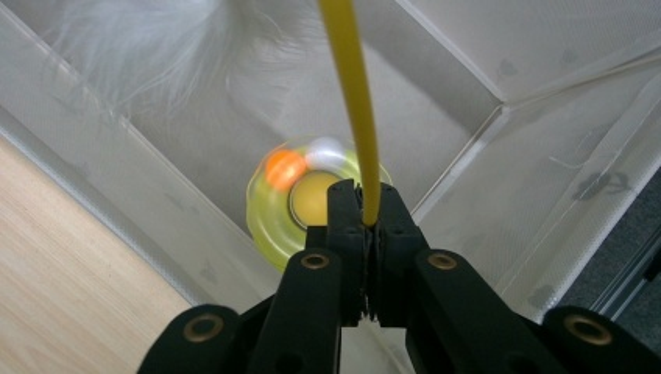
**Which one is closer to the lens, the spot at pixel (339,100) or the spot at pixel (638,39), in this image?**
The spot at pixel (638,39) is the nearer one.

**What is the depth value of the spot at pixel (426,189), in centimetres?**
It's roughly 32.9 cm from the lens.

**In this picture, how far from the camera is the spot at pixel (537,78), in centimetres?**
It's roughly 28.8 cm from the lens.

**Depth of the spot at pixel (624,198) from the viewer, in centimetres?**
Maybe 14.0 cm.

**More than 40 cm between the camera and the spot at pixel (516,151)?**
No

**Where along the depth axis is the spot at pixel (28,200), counting from the camera, in centimetres?**
About 30.5 cm.

